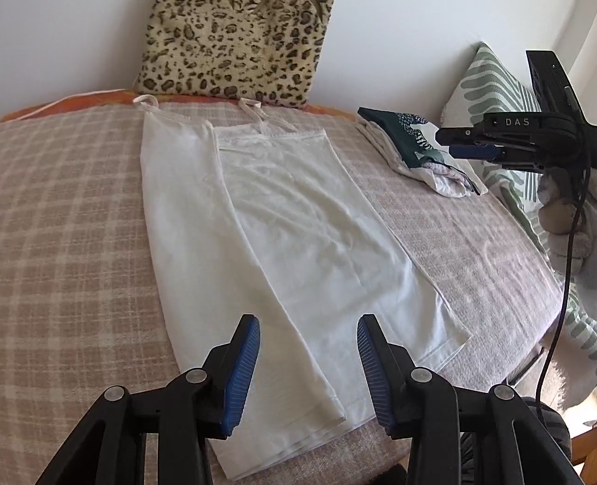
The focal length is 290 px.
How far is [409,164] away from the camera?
17.21 inches

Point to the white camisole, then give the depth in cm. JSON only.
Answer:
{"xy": [286, 255], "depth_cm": 26.5}

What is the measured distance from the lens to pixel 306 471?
14.5 cm

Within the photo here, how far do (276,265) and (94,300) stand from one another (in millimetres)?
163

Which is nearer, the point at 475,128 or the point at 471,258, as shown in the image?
the point at 475,128

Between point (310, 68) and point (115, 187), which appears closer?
point (115, 187)

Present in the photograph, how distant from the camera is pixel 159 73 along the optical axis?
0.422 meters

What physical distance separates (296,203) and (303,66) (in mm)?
374

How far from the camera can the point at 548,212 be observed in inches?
6.52

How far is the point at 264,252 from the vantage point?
0.259 m

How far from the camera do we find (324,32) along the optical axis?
47.2 cm

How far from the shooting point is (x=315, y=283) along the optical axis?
0.252 metres

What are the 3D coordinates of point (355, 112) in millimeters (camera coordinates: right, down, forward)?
(160, -370, 736)

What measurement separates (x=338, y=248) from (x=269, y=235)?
72 mm

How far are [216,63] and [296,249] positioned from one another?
427 mm

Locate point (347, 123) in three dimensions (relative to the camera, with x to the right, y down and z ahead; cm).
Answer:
(10.5, -26.1, 57.9)

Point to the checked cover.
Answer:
(37,241)

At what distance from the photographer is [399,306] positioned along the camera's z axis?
26.2 centimetres

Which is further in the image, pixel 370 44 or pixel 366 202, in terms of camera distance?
pixel 370 44
